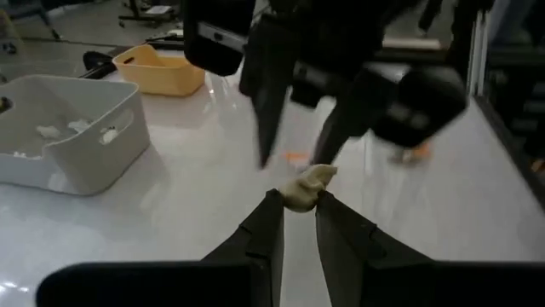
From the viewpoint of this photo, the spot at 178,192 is 32.0 centimetres away.
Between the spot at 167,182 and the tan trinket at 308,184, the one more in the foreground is the tan trinket at 308,184.
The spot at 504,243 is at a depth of 25.5 centimetres.
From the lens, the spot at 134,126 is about 35.2 centimetres away.
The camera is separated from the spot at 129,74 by 48.9 centimetres.
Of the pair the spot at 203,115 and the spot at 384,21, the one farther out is the spot at 203,115.
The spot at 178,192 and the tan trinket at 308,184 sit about 24.5 centimetres from each other.
